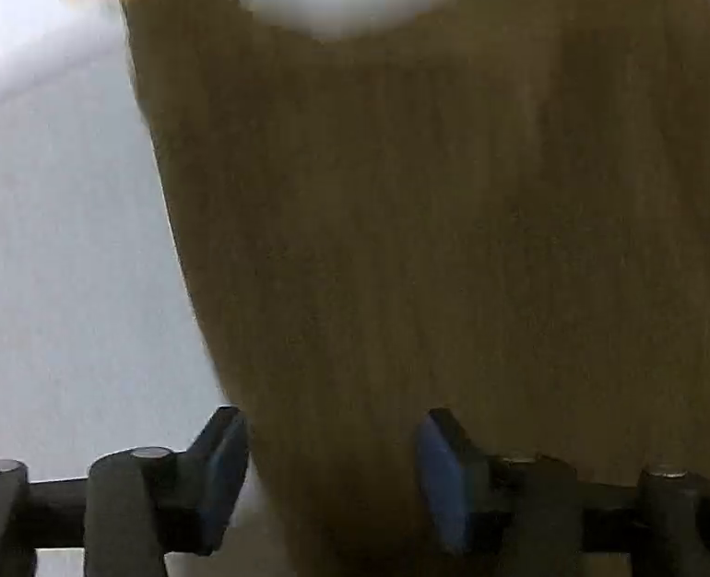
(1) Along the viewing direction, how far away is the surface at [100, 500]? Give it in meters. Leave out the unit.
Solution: 0.085
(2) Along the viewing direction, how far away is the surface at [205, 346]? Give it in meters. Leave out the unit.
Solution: 0.246
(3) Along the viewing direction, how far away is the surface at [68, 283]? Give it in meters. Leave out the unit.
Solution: 0.247
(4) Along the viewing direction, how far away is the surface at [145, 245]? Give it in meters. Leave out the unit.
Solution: 0.257
